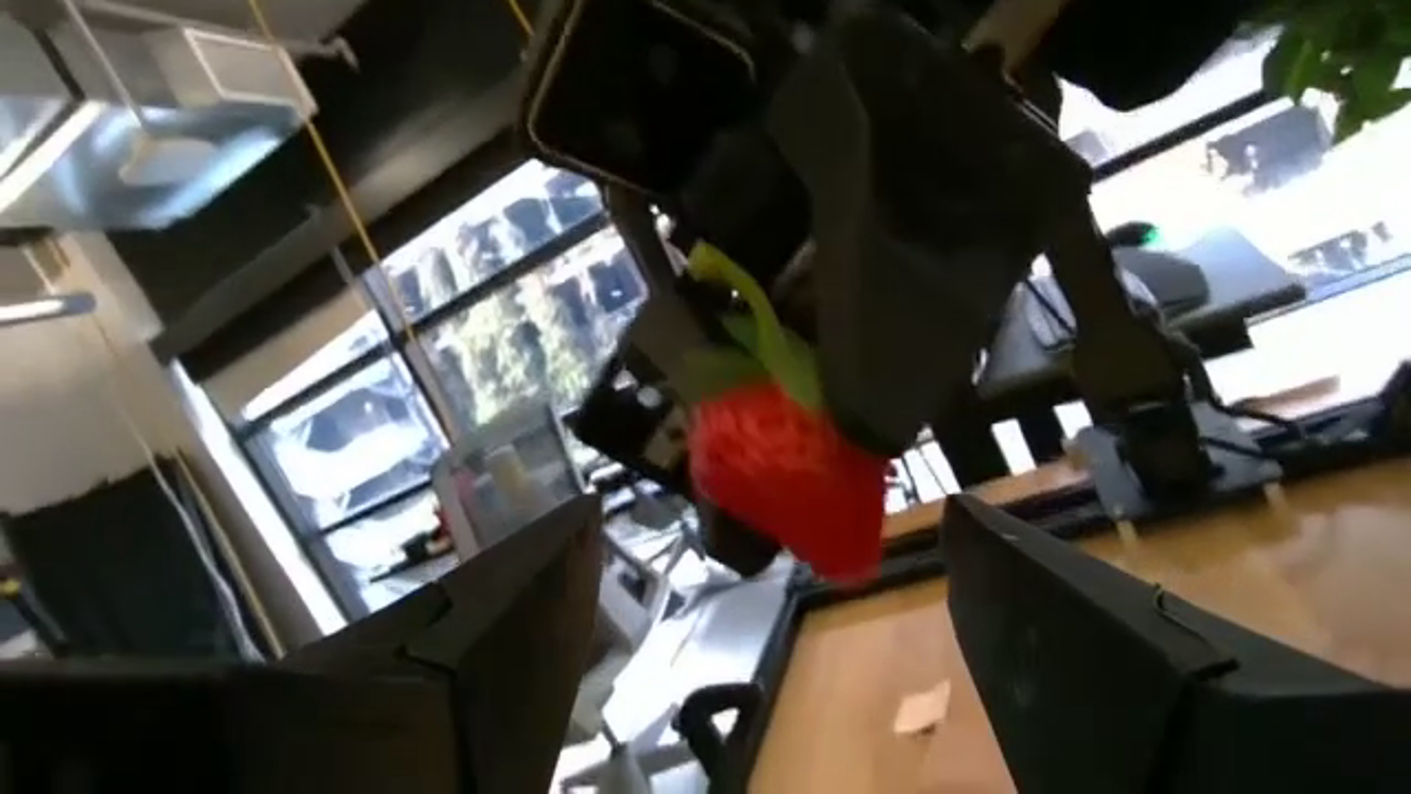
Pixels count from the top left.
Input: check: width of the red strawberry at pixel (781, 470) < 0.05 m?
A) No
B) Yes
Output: B) Yes
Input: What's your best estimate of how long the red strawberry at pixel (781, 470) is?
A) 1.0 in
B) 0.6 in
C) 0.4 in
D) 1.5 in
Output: D) 1.5 in
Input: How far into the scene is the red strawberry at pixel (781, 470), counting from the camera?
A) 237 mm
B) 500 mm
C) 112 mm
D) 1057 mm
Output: C) 112 mm
